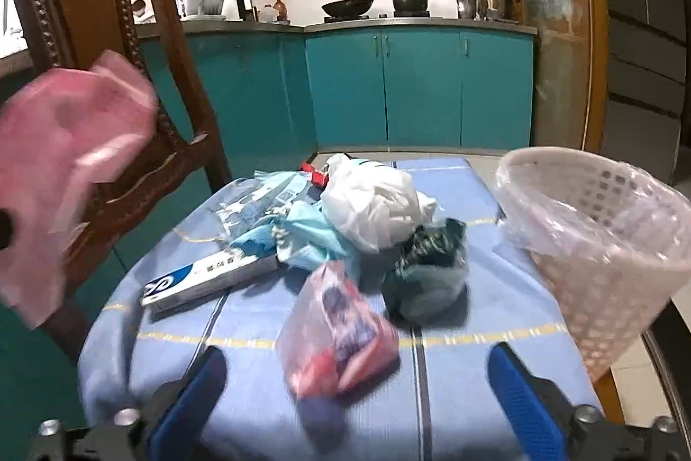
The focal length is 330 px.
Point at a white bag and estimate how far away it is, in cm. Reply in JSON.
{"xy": [373, 202], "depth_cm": 24.2}
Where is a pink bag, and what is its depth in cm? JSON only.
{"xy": [332, 343], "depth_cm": 14.5}
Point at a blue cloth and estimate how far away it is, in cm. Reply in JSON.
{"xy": [423, 441], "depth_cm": 16.1}
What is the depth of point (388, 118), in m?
1.708
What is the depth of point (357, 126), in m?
1.767
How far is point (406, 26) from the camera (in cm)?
138.1
